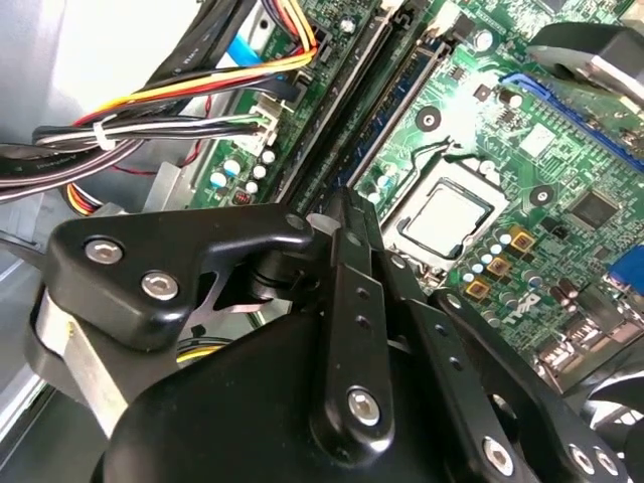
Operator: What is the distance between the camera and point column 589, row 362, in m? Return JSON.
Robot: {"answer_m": 0.243}
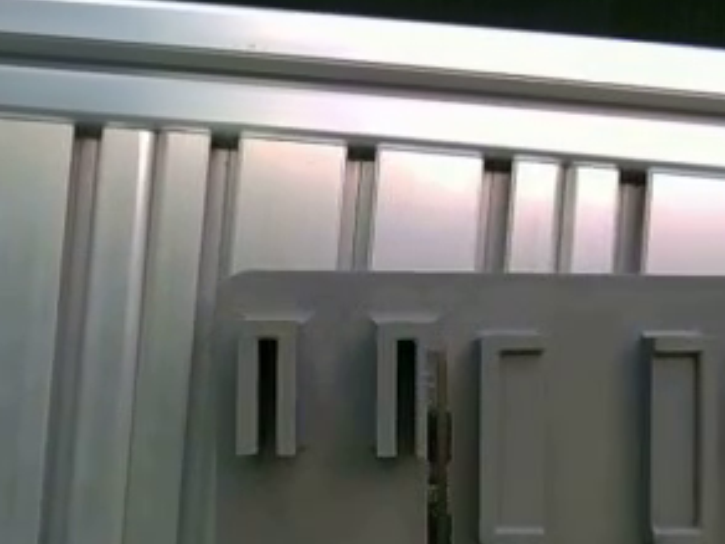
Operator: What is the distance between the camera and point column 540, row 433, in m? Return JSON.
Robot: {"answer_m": 0.265}
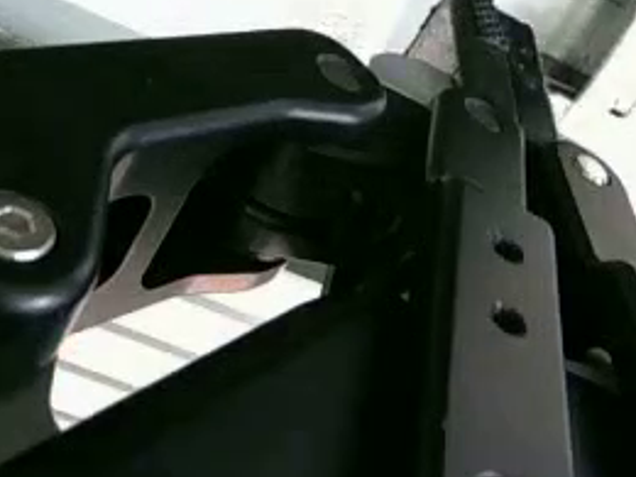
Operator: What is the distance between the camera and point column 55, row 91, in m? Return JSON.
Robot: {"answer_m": 0.094}
